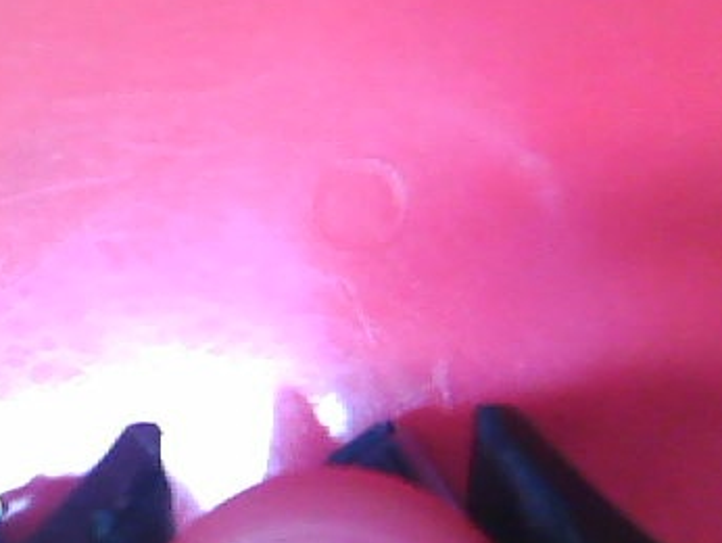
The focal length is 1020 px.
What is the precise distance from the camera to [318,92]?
173 mm

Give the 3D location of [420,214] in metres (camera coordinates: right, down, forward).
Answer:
(0.010, -0.009, 0.169)

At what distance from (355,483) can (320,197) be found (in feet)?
0.283

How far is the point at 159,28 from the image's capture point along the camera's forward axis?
0.579ft

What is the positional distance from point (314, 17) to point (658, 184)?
6.3 cm

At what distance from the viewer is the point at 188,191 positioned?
17.3 cm

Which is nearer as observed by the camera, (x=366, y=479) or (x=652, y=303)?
(x=366, y=479)

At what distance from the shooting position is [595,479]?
0.530 ft

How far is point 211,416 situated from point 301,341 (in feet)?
0.063

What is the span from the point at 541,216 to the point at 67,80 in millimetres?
85

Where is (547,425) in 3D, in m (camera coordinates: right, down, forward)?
(0.029, 0.024, 0.163)

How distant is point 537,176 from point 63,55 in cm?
8.5

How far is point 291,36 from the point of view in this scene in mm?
174

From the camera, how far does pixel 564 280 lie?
6.52 inches

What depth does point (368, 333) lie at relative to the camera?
16.8cm

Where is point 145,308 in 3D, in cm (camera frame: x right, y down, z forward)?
(-3.6, 0.6, 17.2)

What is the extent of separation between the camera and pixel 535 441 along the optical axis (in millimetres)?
106

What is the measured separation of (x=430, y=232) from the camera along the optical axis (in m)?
0.168

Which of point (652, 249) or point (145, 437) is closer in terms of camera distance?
point (145, 437)

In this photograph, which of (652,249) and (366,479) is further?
(652,249)

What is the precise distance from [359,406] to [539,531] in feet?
0.257
